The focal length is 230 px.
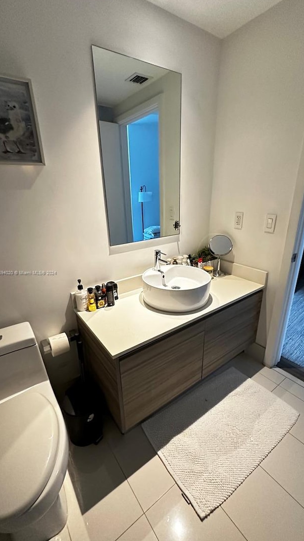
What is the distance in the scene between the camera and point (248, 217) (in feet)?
5.65

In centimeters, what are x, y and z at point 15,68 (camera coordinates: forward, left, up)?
(101, 59, 87)

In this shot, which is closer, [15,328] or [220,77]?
[15,328]

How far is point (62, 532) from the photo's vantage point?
99 cm

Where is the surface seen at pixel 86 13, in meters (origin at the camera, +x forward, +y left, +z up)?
(1.12, 0.31, 1.23)

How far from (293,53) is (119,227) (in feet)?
4.52

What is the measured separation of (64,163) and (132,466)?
5.37ft

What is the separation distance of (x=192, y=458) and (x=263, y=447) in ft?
1.36

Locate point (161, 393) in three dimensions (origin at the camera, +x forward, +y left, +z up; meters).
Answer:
(1.31, -0.06, -0.70)

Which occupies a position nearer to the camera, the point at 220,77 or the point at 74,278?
the point at 74,278

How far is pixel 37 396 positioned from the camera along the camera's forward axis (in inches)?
43.2

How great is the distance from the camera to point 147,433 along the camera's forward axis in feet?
4.48

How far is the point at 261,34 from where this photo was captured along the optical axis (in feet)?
4.62

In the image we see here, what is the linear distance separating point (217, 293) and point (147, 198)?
815mm

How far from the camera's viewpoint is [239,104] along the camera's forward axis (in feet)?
5.26

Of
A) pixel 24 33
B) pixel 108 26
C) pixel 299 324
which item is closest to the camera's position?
pixel 24 33

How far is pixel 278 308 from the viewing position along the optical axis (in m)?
1.66

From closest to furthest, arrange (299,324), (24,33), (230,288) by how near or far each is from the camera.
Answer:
(24,33) → (230,288) → (299,324)

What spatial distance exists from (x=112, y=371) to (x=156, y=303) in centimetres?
44

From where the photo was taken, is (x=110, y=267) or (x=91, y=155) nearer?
(x=91, y=155)

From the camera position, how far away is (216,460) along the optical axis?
1232 millimetres

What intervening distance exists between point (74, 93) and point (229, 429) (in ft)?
6.73

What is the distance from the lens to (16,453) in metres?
0.87
